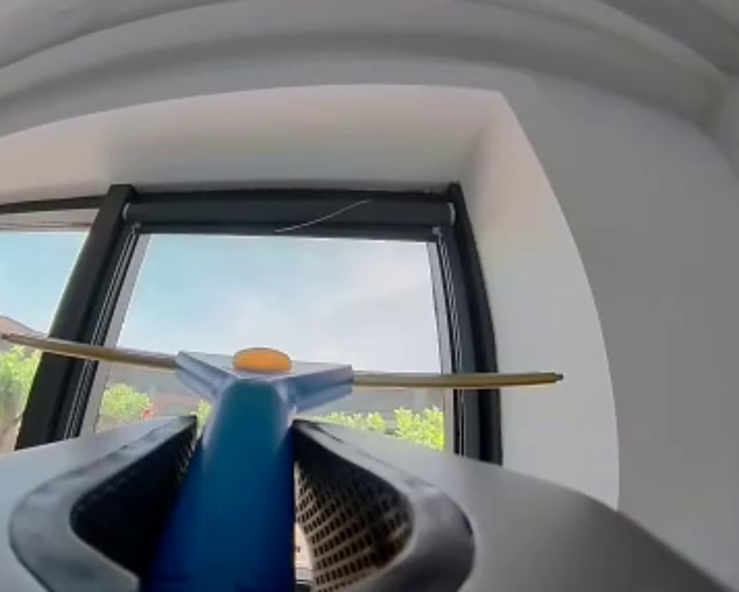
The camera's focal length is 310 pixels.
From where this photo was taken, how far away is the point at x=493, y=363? The point at x=493, y=363 sits about 62.2 centimetres away.
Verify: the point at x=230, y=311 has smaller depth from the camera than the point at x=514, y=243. No
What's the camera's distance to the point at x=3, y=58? Looks like 31.2 centimetres.
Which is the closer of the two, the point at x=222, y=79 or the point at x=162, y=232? The point at x=222, y=79, it seems.
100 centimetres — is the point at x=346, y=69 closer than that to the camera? Yes
